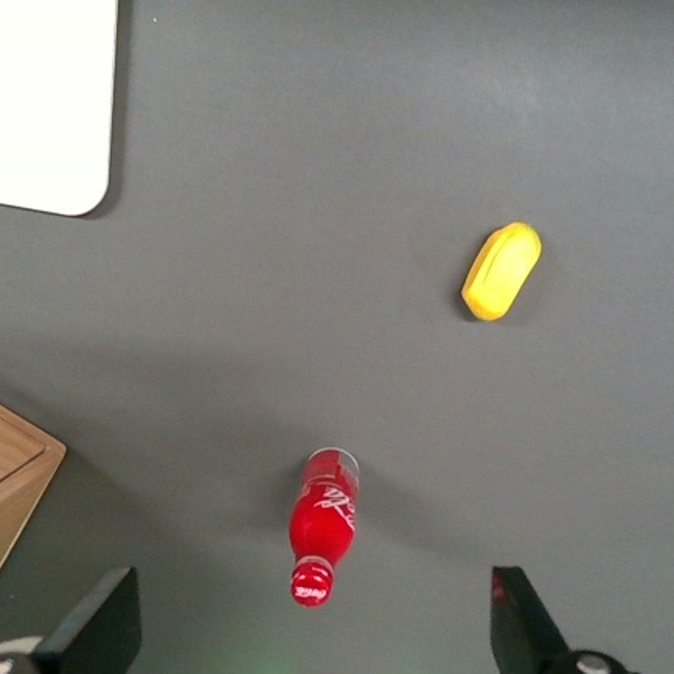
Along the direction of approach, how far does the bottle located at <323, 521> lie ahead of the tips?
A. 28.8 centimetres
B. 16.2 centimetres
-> A
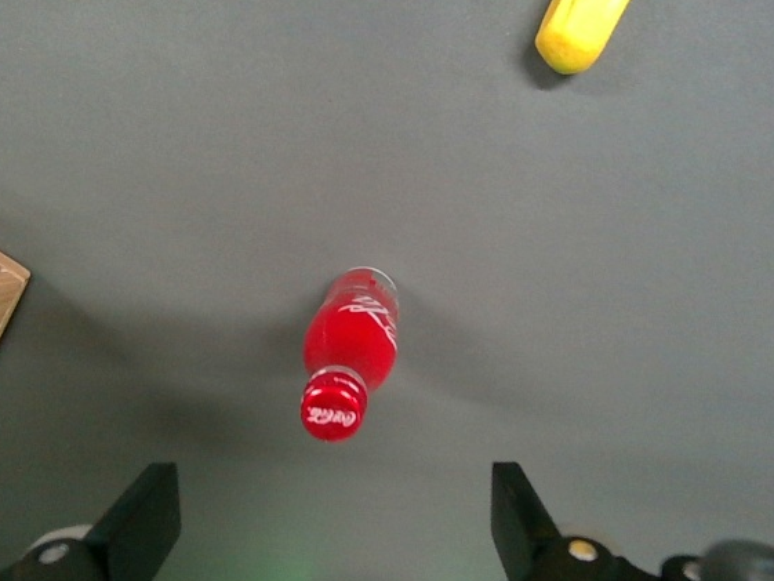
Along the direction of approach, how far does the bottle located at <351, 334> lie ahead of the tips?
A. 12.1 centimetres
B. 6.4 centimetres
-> A
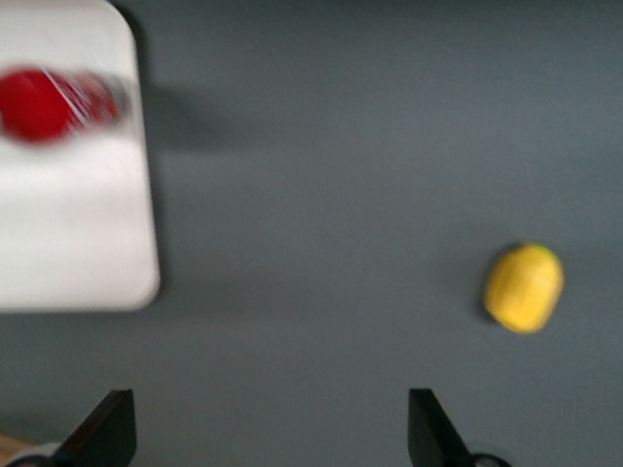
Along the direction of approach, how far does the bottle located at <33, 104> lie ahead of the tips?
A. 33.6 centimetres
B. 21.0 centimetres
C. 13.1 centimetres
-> C
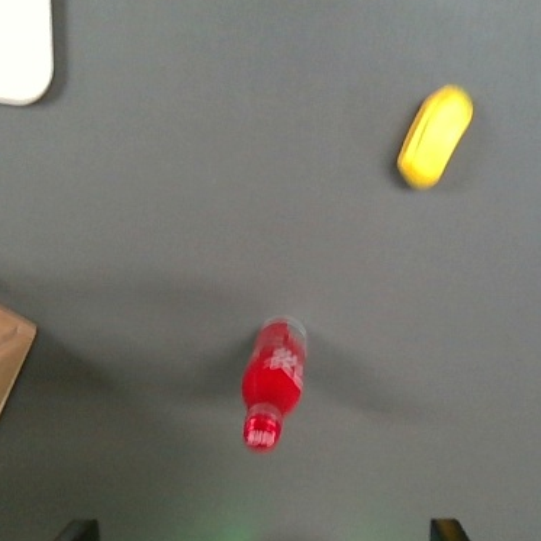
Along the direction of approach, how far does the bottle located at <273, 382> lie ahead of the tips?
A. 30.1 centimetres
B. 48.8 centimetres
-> A
